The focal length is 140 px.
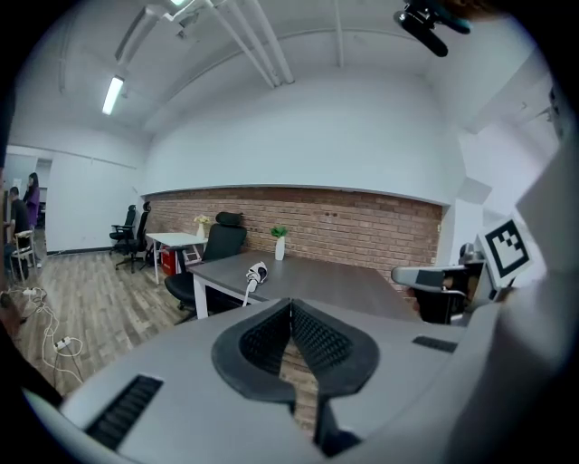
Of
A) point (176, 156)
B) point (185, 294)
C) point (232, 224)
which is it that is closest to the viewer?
point (185, 294)

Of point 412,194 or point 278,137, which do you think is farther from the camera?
point 278,137

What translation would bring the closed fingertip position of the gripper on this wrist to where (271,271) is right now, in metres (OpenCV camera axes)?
(-0.126, 0.208, 0.759)

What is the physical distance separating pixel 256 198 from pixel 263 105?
1.161 metres

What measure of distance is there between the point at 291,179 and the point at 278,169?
0.605 ft

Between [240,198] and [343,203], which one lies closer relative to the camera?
[343,203]

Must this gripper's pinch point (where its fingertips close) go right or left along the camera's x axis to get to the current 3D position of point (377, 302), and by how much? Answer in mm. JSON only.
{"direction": "right", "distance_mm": 424}

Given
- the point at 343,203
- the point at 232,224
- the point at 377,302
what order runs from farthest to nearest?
the point at 232,224
the point at 343,203
the point at 377,302

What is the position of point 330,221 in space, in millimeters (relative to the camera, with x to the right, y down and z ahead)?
(378, -92, 1237)

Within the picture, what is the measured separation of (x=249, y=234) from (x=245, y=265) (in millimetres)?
624

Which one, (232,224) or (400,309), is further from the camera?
(232,224)

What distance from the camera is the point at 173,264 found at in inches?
70.16

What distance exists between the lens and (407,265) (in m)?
1.027

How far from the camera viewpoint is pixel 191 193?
180.7 cm

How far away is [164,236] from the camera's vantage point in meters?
1.385

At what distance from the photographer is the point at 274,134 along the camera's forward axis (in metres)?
1.239

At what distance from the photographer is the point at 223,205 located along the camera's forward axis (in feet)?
5.241

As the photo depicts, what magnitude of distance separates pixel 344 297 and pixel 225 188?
1.687m

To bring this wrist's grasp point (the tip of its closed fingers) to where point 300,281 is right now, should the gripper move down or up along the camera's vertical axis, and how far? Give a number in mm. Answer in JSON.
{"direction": "down", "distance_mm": 236}

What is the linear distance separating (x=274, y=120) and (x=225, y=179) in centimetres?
85.0

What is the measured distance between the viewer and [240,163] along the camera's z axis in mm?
1364

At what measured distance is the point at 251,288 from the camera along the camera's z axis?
1.914 feet

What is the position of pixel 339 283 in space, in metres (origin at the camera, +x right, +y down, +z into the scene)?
(0.304, 0.317, 0.780)

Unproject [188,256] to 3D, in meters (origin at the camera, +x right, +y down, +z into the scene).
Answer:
(-1.178, 0.285, 1.365)

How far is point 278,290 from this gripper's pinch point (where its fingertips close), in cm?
57.3

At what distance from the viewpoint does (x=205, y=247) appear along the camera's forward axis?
1393 mm

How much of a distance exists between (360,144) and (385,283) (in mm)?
1142
